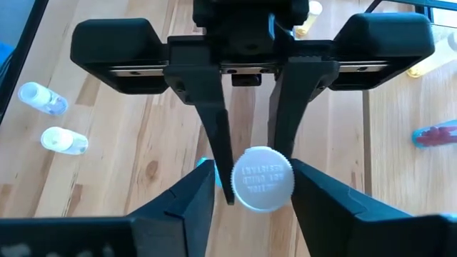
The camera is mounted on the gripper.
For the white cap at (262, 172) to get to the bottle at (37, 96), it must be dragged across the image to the left.
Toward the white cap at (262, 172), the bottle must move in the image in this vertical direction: down.
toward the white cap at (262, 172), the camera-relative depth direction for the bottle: closer
